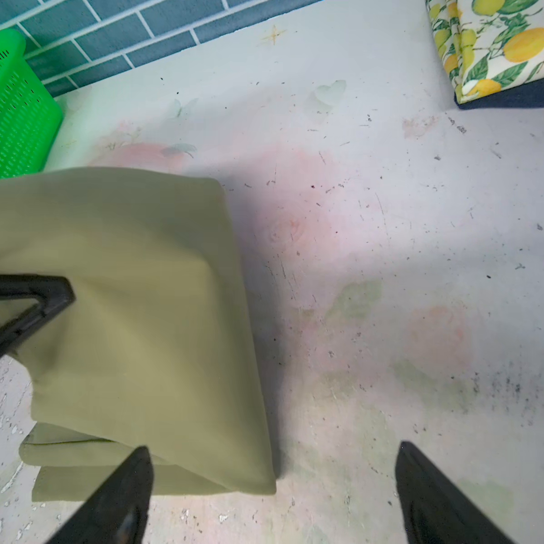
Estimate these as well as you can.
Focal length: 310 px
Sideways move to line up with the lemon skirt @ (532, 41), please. Right by 18.4 cm
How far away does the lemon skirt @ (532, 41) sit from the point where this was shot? 21.2 cm
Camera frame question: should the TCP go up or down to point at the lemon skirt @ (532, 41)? Up
